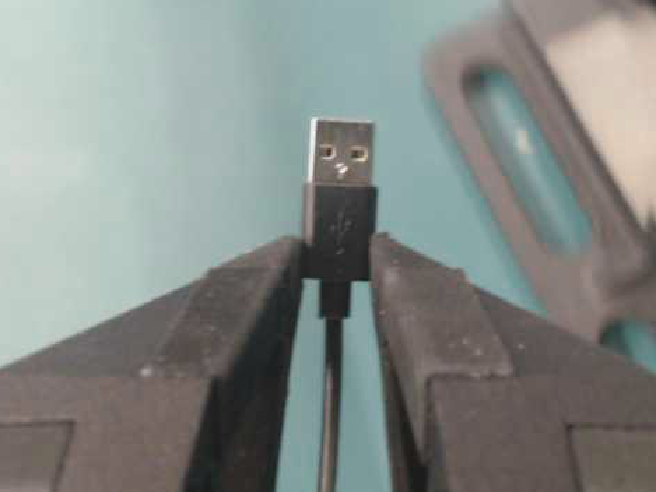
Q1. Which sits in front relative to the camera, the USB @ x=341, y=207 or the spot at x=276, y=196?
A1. Of the USB @ x=341, y=207 and the spot at x=276, y=196, the lower depth value goes to the USB @ x=341, y=207.

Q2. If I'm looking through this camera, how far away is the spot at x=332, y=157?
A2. The spot at x=332, y=157 sits 6.4 inches from the camera.

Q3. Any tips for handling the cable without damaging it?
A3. Hold the connector, don't yank the cord.

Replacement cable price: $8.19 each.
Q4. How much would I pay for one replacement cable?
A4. One replacement cable costs $8.19.

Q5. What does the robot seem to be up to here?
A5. It seems to be holding up a cable by its connector, perhaps to plug it in somewhere.

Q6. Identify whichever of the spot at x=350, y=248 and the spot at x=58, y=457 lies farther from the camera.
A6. Of the spot at x=350, y=248 and the spot at x=58, y=457, the one sitting further away is the spot at x=350, y=248.

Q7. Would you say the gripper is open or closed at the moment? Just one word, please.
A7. Closed

